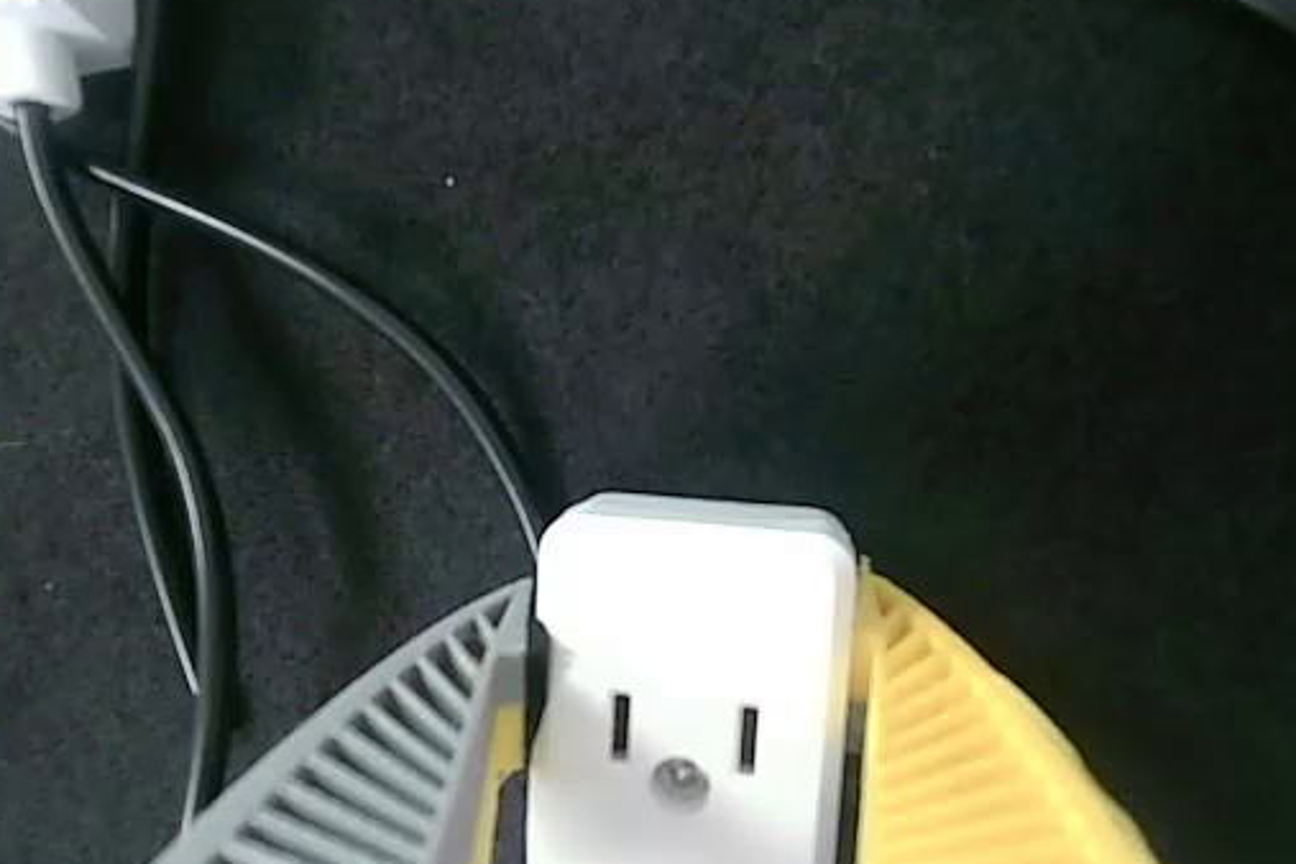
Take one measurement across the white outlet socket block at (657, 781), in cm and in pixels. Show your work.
Actual size ~ 3.0 cm
Endpoints: (530, 773), (836, 794)
Apparent size = sqrt((836 - 530)**2 + (794 - 773)**2) = 307 px
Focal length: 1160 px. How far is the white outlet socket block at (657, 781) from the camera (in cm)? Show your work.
Depth = focal length * actual size / apparent size = 1160 * 3.0 / 307 = 11.3 cm
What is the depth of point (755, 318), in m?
0.126
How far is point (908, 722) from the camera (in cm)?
10.4
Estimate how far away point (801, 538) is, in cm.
10.8
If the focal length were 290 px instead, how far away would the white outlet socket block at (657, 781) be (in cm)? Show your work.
Depth = focal length * actual size / apparent size = 290 * 3.0 / 307 = 2.8 cm
